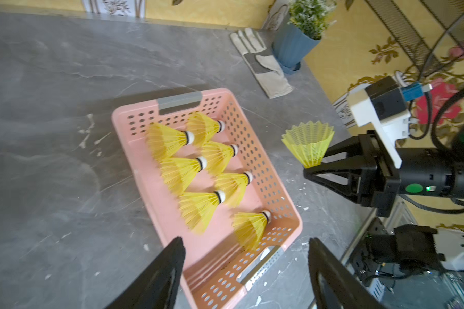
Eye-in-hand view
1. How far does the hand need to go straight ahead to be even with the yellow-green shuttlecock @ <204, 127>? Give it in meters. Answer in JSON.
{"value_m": 0.257}
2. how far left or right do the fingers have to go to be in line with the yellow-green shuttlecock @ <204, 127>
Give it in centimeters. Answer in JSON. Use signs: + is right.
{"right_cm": -7.4}
